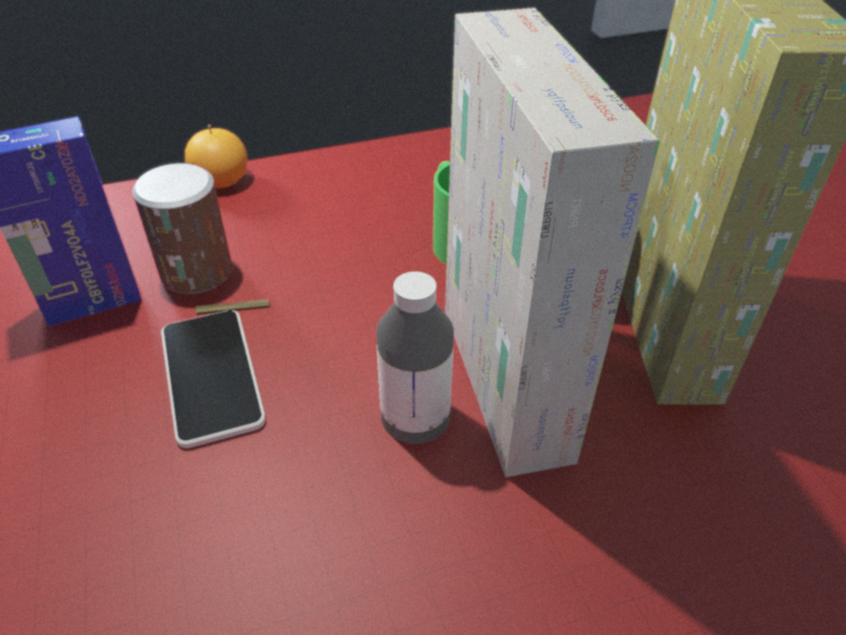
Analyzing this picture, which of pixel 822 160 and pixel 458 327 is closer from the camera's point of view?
pixel 822 160

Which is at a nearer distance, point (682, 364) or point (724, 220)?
point (724, 220)

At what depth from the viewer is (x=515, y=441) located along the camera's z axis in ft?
1.721

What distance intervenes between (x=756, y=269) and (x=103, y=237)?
1.810 feet

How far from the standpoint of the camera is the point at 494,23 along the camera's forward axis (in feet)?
1.600

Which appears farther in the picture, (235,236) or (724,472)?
(235,236)

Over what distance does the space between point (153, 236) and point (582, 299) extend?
42.7cm

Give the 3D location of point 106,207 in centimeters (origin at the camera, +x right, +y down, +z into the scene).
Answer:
(-28.3, -9.8, 63.0)

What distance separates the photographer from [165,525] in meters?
0.522

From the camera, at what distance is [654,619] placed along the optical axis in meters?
0.472

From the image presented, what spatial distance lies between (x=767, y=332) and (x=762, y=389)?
0.079m

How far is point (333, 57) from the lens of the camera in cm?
296.1

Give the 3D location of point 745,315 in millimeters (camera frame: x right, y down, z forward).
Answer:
(246, -2, 538)

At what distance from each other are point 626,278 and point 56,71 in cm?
288.9

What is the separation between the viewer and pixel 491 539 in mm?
515

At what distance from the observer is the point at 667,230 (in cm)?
58.4

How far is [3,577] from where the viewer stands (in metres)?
0.492
